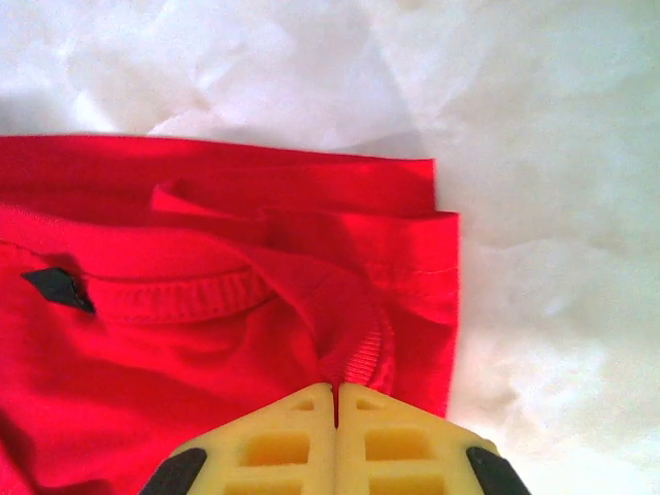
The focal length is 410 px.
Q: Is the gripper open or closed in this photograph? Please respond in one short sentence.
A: The gripper appears to be closed, as its two fingertips meet.
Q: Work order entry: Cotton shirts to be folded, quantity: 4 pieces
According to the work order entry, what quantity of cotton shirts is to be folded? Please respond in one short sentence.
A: The quantity of cotton shirts to be folded is 4 pieces.
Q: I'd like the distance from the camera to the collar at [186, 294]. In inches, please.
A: Estimated at 4.9 inches.
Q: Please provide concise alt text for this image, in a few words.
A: Gripper over a folded garment
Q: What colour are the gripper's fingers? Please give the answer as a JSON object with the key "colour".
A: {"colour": "yellow"}
